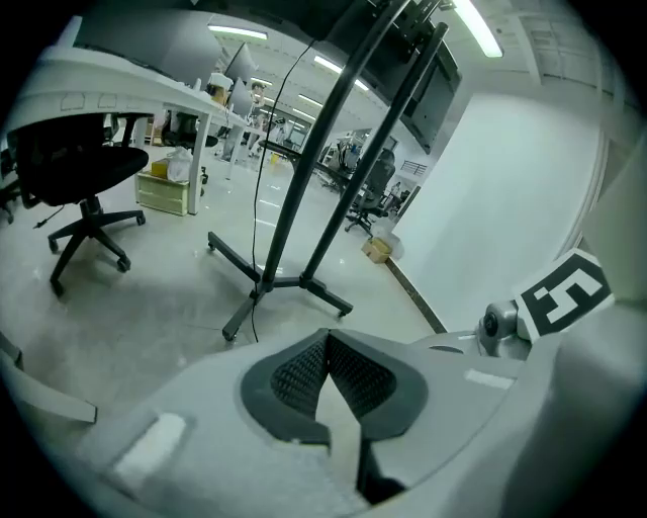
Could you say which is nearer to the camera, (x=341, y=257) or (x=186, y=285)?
(x=186, y=285)

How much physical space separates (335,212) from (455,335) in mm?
528

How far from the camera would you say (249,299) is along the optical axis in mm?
510

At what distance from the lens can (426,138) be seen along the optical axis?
1.817 ft

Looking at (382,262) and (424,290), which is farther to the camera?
(382,262)

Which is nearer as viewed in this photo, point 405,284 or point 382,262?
point 405,284

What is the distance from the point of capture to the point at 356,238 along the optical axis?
1.93 meters

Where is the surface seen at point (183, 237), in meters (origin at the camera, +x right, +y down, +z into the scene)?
(-0.813, -0.103, 0.687)

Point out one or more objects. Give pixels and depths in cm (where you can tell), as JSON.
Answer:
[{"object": "cable", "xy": [255, 201]}, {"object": "stand", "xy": [302, 191], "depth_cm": 43.7}]

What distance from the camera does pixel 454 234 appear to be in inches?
42.31

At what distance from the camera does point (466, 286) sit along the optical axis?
0.92 meters

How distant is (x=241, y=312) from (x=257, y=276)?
0.599 ft

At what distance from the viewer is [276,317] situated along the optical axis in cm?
62.1

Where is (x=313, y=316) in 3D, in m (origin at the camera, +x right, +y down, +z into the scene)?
(-0.055, 0.299, 0.714)

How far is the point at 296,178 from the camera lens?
409mm

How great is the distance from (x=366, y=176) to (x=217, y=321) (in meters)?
0.76

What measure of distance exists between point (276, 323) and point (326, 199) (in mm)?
2924

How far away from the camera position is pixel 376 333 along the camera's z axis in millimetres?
791
